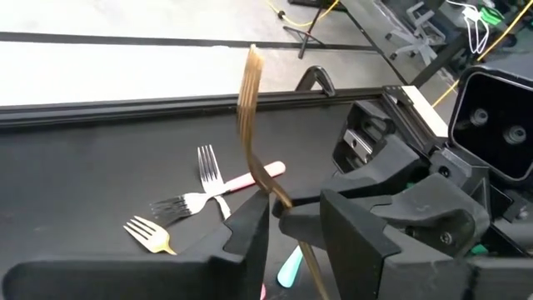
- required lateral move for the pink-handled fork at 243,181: Left.
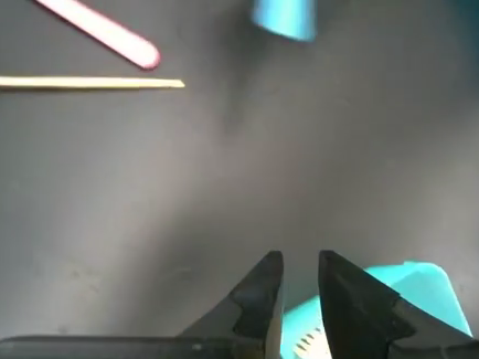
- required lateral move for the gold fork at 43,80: Left.
